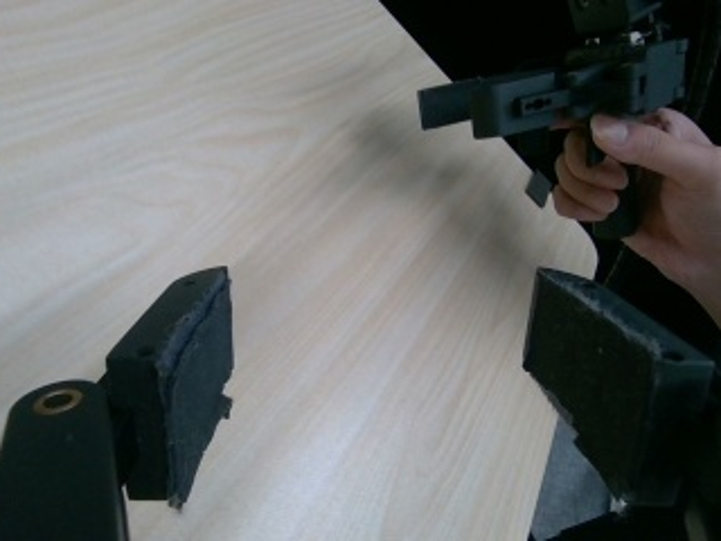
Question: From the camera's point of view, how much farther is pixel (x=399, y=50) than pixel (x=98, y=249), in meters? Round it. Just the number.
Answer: 0.22

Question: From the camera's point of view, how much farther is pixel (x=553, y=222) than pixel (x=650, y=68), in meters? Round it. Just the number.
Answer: 0.19

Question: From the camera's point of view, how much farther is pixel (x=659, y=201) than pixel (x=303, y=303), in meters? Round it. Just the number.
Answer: 0.06

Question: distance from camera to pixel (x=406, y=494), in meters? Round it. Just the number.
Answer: 0.22

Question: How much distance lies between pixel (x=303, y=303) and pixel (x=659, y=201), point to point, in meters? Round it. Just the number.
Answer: 0.22

